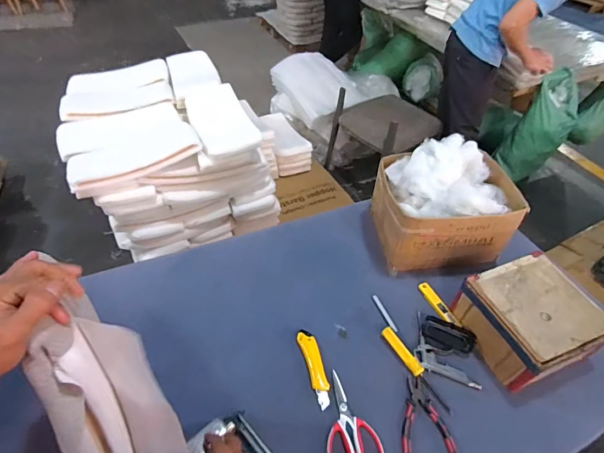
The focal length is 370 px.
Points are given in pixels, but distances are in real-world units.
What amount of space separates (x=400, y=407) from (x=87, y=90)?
180.5 cm

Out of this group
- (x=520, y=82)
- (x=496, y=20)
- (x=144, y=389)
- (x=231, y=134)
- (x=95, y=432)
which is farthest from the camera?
(x=520, y=82)

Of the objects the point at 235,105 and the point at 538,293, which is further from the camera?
the point at 235,105

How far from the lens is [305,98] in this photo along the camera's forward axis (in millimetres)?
2334

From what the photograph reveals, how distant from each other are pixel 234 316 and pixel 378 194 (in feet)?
1.64

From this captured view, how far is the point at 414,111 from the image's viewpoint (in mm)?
2041

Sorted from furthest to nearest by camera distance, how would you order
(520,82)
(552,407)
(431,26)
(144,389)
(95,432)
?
(431,26)
(520,82)
(552,407)
(144,389)
(95,432)

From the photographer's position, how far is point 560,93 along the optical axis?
1.95m

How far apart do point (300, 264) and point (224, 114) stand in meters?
0.84

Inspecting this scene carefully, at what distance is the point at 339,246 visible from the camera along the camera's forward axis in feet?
3.34

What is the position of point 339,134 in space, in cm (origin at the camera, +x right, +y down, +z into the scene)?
(23.7, -58.6, 235.6)

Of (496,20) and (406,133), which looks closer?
(496,20)

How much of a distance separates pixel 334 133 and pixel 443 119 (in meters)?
0.65

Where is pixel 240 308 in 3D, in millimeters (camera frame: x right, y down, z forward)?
(-153, 203, 904)

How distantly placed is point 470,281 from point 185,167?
1030 millimetres

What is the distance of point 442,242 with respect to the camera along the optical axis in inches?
34.90

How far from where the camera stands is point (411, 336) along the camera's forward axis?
0.83 metres

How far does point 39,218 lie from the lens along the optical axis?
2107 millimetres

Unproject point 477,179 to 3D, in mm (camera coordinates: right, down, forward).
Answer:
(460, -123, 966)

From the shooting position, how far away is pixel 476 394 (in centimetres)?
74.7

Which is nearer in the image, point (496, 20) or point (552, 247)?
point (496, 20)

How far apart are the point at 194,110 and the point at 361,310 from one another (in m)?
1.15

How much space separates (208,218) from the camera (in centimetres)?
155.5
